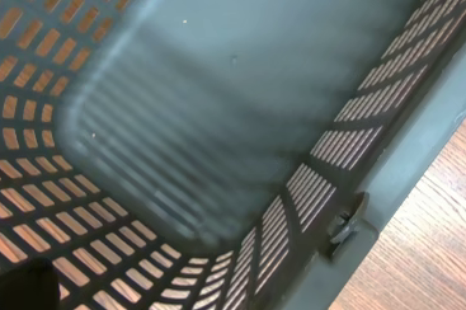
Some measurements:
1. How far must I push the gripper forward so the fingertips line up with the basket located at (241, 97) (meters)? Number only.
0.315
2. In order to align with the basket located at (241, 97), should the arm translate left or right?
left
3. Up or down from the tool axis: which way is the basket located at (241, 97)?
down
